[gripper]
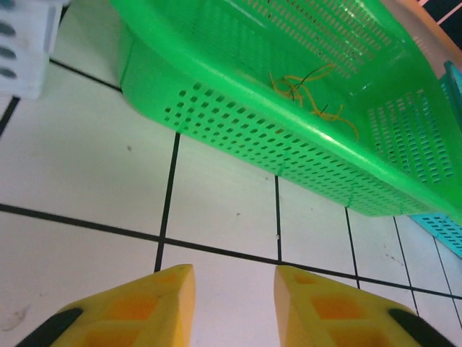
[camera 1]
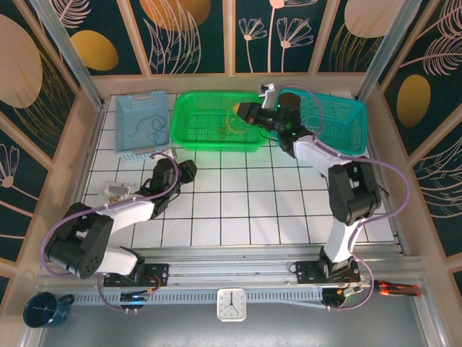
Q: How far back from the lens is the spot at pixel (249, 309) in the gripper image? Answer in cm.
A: 19.5 centimetres
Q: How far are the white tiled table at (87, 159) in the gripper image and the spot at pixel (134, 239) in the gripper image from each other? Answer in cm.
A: 5.6 centimetres
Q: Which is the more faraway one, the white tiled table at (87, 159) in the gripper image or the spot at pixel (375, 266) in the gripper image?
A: the spot at pixel (375, 266) in the gripper image
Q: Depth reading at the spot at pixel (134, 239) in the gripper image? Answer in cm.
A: 17.0 centimetres
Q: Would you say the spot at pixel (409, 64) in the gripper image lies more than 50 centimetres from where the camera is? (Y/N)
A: N
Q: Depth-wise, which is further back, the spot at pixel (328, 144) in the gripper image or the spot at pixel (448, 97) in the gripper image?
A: the spot at pixel (448, 97) in the gripper image
